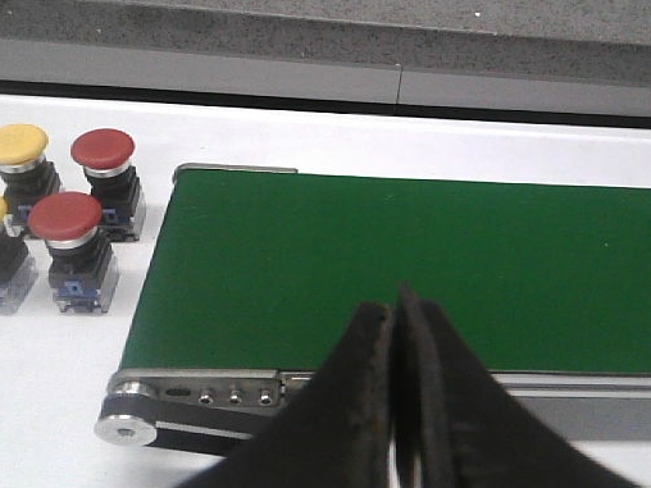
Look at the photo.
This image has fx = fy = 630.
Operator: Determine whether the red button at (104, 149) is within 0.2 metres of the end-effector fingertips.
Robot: no
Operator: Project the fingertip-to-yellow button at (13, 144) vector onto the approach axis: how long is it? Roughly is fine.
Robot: 0.30 metres
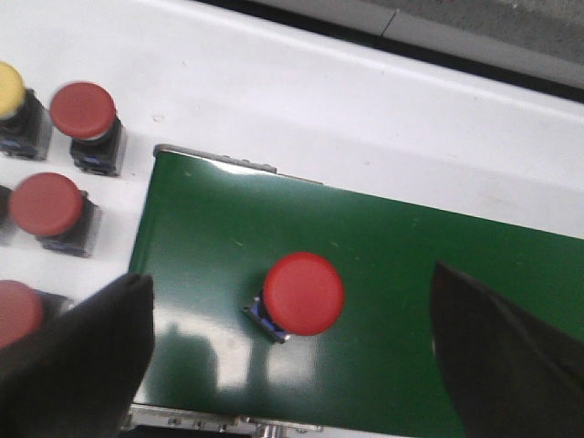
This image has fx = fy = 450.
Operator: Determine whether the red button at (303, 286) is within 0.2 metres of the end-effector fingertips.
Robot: yes
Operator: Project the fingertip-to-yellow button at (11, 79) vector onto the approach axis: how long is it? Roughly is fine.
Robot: 0.19 metres
